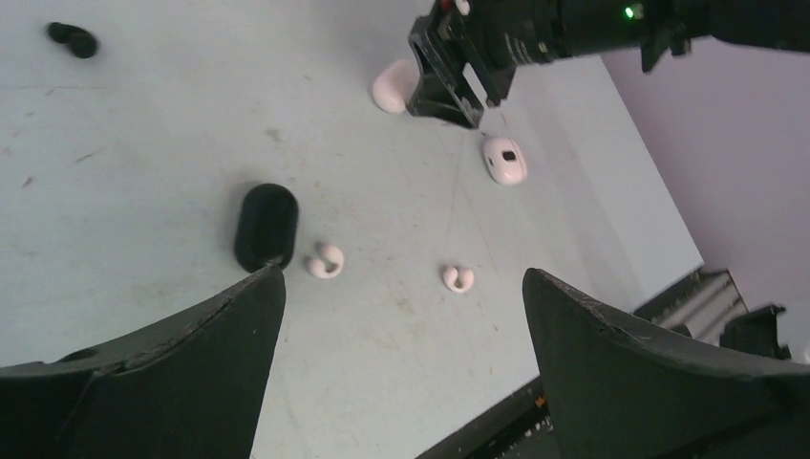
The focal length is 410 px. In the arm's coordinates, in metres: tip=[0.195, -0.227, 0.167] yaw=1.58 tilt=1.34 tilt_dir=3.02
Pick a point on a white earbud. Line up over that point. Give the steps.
White earbud: at (325, 267)
Going straight down, the gripper lands at: (280, 342)
Offset right in the image ≈ 0.025 m
Offset up in the image ≈ 0.056 m
Image right, in the arm's axes = (cos(yaw), sin(yaw)) = (cos(1.58), sin(1.58)) = (-0.009, 1.000)
Image up, in the arm's axes = (-sin(yaw), cos(yaw)) = (-1.000, -0.009)
Move = offset right × image right + offset up × image up = 0.025 × (-0.009, 1.000) + 0.056 × (-1.000, -0.009) = (-0.056, 0.024) m
New position = tip + move = (0.195, -0.227) + (-0.056, 0.024) = (0.139, -0.203) m
Distance to move = √((-0.056)² + 0.024²) = 0.061 m
Lined up to begin with (within 0.02 m)? 0.061 ≥ 0.02, so no
